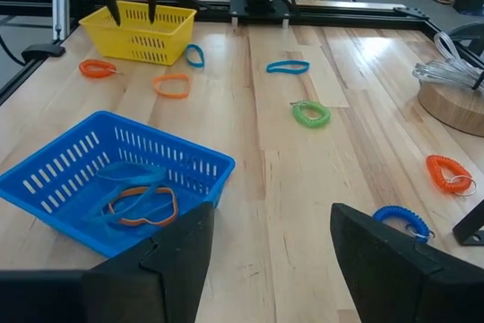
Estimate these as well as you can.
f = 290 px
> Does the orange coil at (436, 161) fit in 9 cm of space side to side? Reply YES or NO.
YES
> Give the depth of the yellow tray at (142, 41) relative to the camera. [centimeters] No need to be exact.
Approximately 44 cm
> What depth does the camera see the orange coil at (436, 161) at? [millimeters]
Approximately 333 mm
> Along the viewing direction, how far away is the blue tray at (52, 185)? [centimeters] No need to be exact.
Approximately 25 cm
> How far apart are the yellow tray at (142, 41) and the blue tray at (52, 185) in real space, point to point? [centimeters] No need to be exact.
Approximately 28 cm
